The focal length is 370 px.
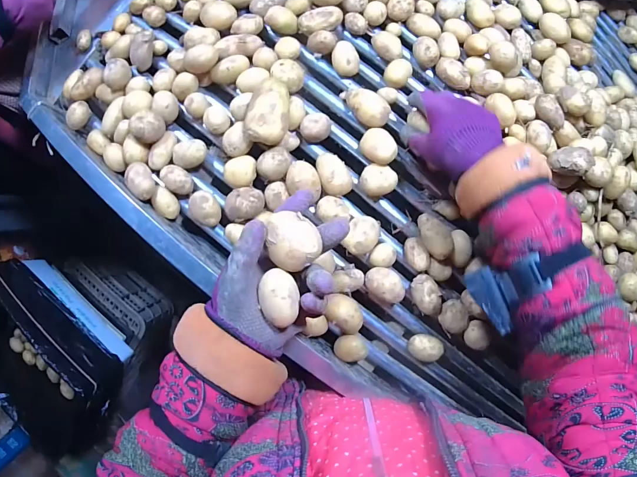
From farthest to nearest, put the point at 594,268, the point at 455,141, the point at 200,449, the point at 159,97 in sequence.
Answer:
the point at 159,97, the point at 455,141, the point at 200,449, the point at 594,268

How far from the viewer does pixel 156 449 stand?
26.4 centimetres

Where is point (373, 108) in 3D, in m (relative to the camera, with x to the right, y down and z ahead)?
(0.061, -0.156, 0.408)

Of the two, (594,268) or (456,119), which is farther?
(456,119)

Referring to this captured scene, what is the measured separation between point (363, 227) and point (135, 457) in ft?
1.122

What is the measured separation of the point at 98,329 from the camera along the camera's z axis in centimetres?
77.1

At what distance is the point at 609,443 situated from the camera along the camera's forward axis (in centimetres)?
15.5

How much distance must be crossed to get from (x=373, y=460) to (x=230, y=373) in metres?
0.139

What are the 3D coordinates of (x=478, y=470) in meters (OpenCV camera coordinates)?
(0.097, 0.146, 0.178)

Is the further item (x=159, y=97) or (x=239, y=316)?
(x=159, y=97)

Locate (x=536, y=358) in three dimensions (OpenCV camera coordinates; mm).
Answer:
(195, 106, 272)

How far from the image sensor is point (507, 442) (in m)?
0.204

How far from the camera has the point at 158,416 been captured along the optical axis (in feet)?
0.975

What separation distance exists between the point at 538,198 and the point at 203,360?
32.0 cm

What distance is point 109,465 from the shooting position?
0.837 ft

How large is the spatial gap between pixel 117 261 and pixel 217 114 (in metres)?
0.910

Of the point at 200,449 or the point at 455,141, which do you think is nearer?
the point at 200,449

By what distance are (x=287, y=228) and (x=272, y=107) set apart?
0.532 ft

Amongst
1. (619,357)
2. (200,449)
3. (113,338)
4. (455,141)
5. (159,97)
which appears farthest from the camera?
(113,338)

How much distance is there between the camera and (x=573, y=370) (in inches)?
8.66

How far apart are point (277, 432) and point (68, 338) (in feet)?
2.092

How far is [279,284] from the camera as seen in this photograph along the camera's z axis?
295mm

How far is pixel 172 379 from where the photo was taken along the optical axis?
29.1 cm
